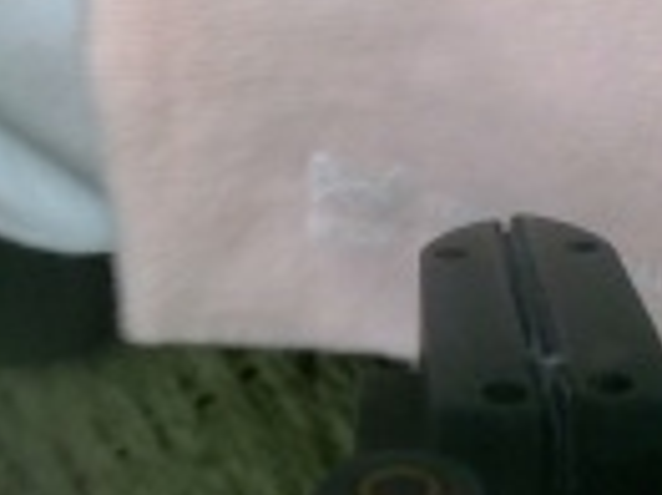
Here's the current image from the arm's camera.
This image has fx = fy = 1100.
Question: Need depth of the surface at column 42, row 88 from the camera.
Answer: 152mm.

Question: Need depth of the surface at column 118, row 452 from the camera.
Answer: 183mm.

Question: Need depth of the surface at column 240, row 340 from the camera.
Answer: 143mm.

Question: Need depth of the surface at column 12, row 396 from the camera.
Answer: 188mm.

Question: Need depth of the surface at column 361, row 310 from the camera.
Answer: 128mm.

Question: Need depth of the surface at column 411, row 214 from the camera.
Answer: 121mm.

